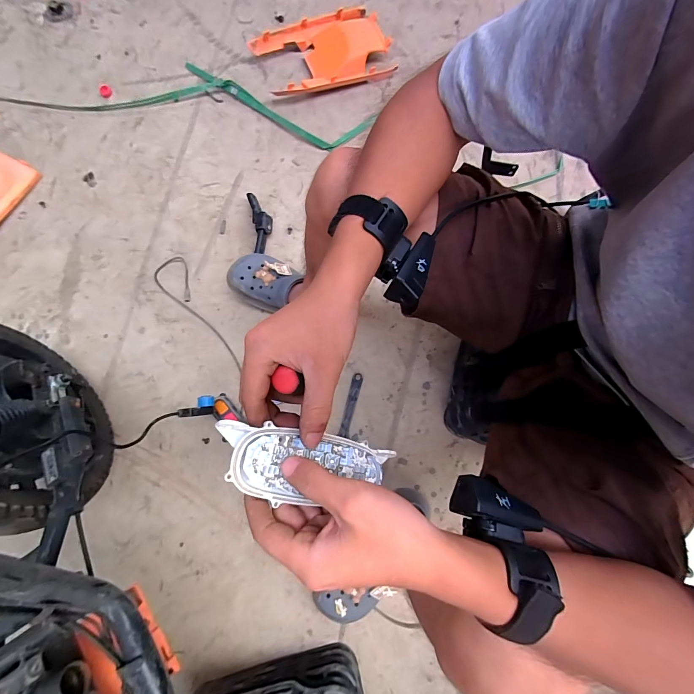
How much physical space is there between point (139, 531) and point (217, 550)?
0.553 feet

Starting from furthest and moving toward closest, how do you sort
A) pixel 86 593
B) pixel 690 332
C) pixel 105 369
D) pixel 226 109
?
1. pixel 226 109
2. pixel 105 369
3. pixel 86 593
4. pixel 690 332

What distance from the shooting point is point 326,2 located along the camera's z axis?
3.602ft

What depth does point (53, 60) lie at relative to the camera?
1011mm

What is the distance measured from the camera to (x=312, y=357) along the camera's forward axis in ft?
0.802

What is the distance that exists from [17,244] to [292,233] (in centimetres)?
69.8

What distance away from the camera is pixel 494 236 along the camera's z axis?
387 mm

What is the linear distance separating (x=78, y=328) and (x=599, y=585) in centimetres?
101.1

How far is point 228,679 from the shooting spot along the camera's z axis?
61.8 cm

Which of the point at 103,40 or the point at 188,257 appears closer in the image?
the point at 188,257

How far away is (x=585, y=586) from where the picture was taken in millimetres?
229

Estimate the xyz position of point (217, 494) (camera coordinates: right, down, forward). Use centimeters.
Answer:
(-27.3, 31.1, 71.5)

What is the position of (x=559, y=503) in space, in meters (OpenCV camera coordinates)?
(0.204, 0.150, 0.327)

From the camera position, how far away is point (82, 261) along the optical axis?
859 mm

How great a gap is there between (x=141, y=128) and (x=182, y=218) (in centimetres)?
33.6

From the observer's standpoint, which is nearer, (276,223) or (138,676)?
(138,676)

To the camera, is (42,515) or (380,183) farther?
(42,515)

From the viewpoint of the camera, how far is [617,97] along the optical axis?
0.216 metres

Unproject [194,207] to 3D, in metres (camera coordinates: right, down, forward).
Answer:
(-0.395, -0.361, 0.881)

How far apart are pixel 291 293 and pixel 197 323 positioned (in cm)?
25.5

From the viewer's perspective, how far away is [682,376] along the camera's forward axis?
257 millimetres

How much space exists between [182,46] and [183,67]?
0.266 feet

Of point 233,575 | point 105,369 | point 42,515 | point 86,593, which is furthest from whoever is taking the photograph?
point 105,369
